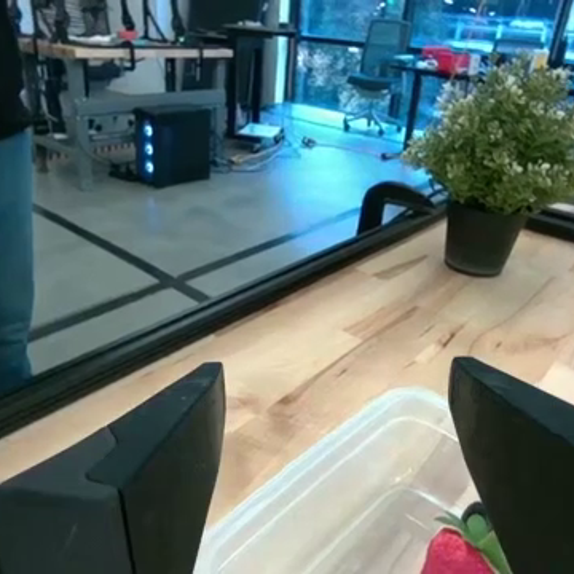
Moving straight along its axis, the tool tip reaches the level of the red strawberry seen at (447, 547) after 4 in.
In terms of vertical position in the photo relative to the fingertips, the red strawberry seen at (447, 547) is further down.
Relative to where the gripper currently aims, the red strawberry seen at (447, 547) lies 3 in right and 6 in down.
